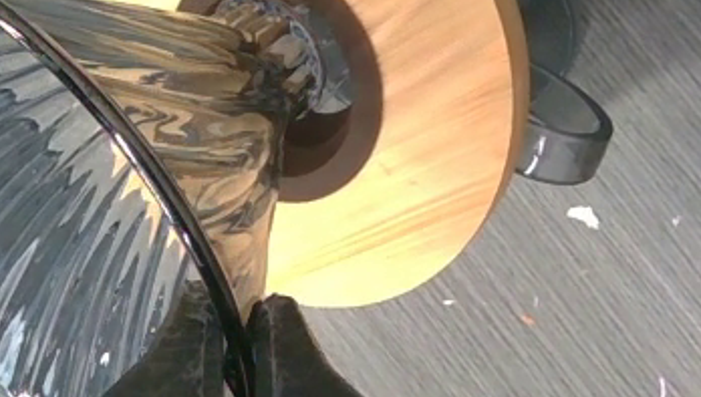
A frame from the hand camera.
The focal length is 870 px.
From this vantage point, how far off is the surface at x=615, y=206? 282 millimeters
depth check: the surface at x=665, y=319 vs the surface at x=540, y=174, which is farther the surface at x=665, y=319
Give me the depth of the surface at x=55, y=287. 180 millimeters
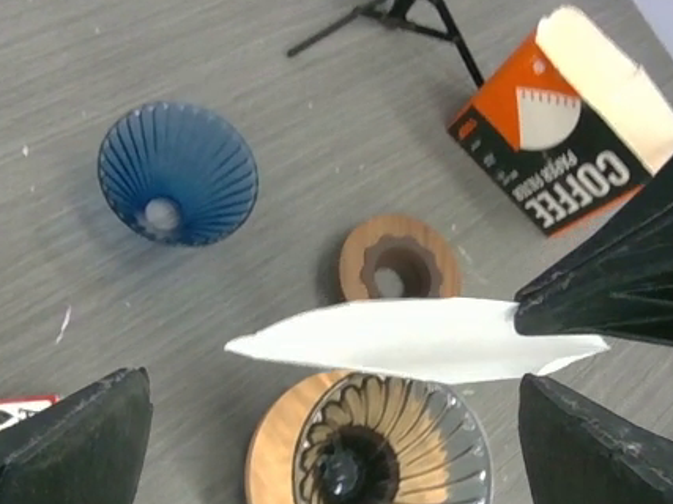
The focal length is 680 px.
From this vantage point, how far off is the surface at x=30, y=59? 488 millimeters
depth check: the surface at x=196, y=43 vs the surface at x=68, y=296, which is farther the surface at x=196, y=43
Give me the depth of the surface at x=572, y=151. 522 millimeters
